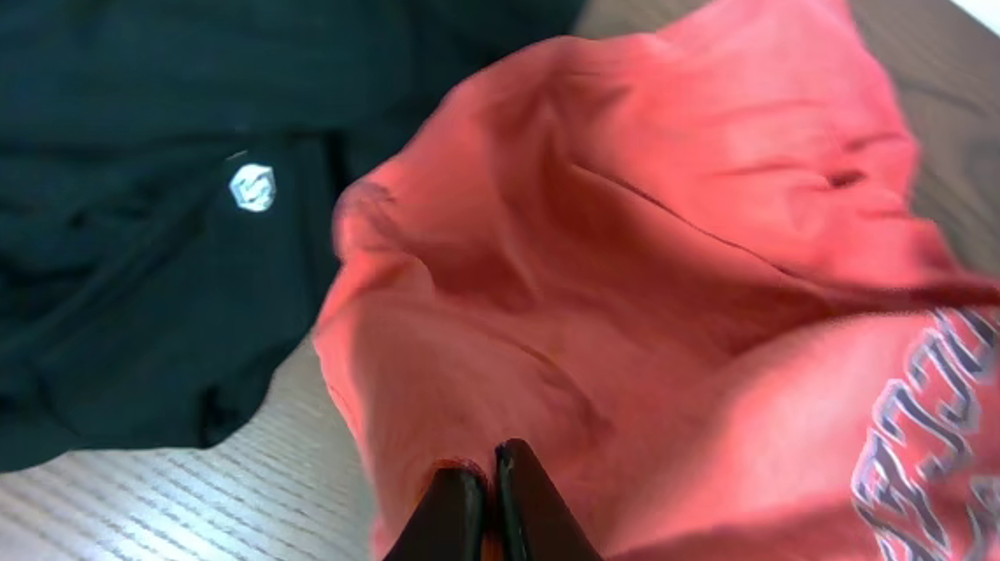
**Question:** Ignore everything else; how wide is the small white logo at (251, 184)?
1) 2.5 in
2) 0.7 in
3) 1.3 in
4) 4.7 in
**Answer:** 2

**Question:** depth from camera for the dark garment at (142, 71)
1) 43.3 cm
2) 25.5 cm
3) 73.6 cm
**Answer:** 2

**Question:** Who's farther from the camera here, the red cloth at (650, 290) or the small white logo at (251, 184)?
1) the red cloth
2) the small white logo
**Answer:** 1

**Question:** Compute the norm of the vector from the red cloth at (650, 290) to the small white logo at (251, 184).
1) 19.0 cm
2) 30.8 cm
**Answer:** 1

